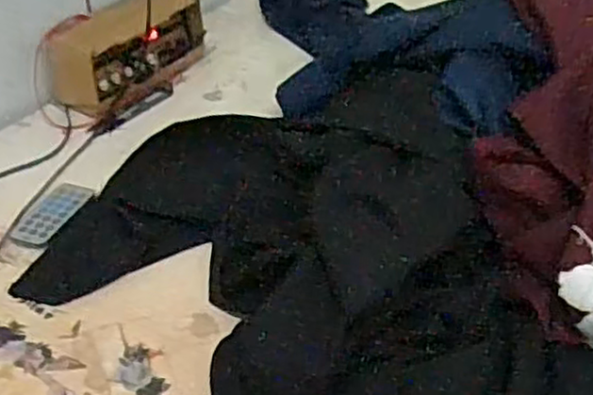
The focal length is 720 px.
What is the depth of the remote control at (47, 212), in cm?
66.0
